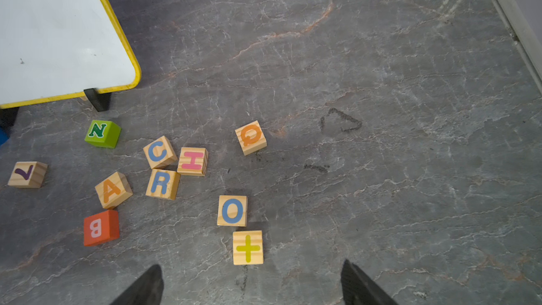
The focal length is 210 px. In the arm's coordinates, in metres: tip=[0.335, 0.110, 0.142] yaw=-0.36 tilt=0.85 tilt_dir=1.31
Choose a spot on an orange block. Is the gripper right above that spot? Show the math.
Orange block: at (100, 225)
Spot straight below the gripper: (265, 262)
Offset right in the image ~ -0.181 m
Offset up in the image ~ 0.033 m
Image right, in the arm's axes = (cos(yaw), sin(yaw)) = (cos(-0.36), sin(-0.36)) = (0.936, -0.352)
Image up, in the arm's axes = (-sin(yaw), cos(yaw)) = (0.352, 0.936)
Move = offset right * image right + offset up * image up = -0.181 * (0.936, -0.352) + 0.033 * (0.352, 0.936) = (-0.158, 0.095) m
New position = tip + move = (0.335, 0.110) + (-0.158, 0.095) = (0.177, 0.205) m
Length of the move = sqrt((-0.158)**2 + 0.095**2) = 0.184 m
Lined up (within 0.02 m)? 0.184 >= 0.02, so no
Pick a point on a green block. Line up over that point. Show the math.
Green block: at (102, 135)
Spot straight below the gripper: (265, 262)
Offset right in the image ~ -0.202 m
Offset up in the image ~ 0.134 m
Image right, in the arm's axes = (cos(yaw), sin(yaw)) = (cos(-0.36), sin(-0.36)) = (0.936, -0.352)
Image up, in the arm's axes = (-sin(yaw), cos(yaw)) = (0.352, 0.936)
Move = offset right * image right + offset up * image up = -0.202 * (0.936, -0.352) + 0.134 * (0.352, 0.936) = (-0.142, 0.197) m
New position = tip + move = (0.335, 0.110) + (-0.142, 0.197) = (0.193, 0.307) m
Length of the move = sqrt((-0.142)**2 + 0.197**2) = 0.243 m
Lined up before the move (within 0.02 m)? 0.243 >= 0.02, so no
